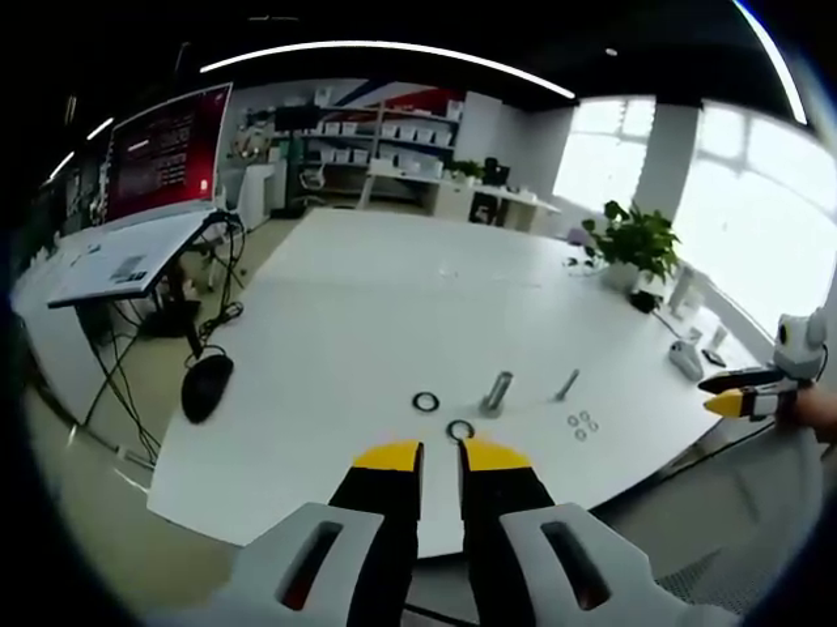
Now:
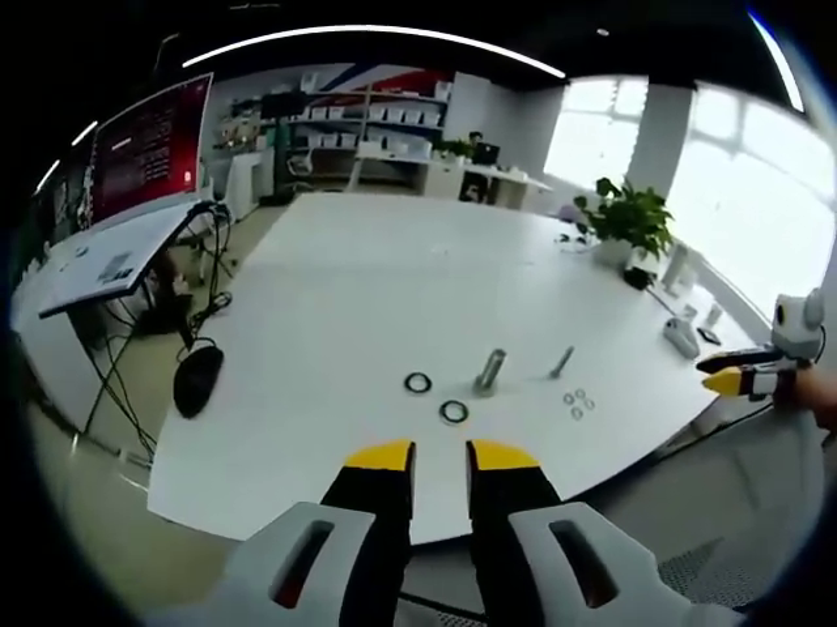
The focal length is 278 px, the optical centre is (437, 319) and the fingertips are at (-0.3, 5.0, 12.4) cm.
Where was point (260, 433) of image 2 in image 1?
[268, 441]
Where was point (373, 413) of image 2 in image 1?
[381, 428]
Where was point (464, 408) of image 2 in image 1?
[470, 427]
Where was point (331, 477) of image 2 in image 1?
[339, 479]
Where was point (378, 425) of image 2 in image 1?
[385, 436]
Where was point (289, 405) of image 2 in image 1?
[297, 416]
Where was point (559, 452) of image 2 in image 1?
[563, 472]
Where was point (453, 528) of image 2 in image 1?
[452, 544]
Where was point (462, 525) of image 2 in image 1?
[458, 539]
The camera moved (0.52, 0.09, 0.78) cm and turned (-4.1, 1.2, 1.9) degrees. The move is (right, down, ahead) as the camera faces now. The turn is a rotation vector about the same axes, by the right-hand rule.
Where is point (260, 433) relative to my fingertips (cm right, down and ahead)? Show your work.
Match in image 1: (268, 441)
Lens distortion: too large to triangulate
Depth by eye ~ 25.1 cm
Right of the camera ~ -20.2 cm
Down from the camera ~ 13.0 cm
Offset = (right, down, depth) - fingertips = (-20.2, 13.0, 25.1) - (-0.3, 5.0, 12.4) = (-19.9, 8.0, 12.7) cm
Between the fingers? no
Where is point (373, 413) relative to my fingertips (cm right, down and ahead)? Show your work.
Match in image 1: (381, 428)
Lens distortion: small
With the camera's turn undone = (381, 428) rotated by (4.1, -1.2, -1.9) degrees = (380, 408)
Disparity in x = 380 - 373 = 7 px, too small to triangulate
Depth by eye ~ 30.9 cm
Right of the camera ~ -7.6 cm
Down from the camera ~ 11.1 cm
Offset = (right, down, depth) - fingertips = (-7.6, 11.1, 30.9) - (-0.3, 5.0, 12.4) = (-7.3, 6.1, 18.5) cm
Between the fingers? no
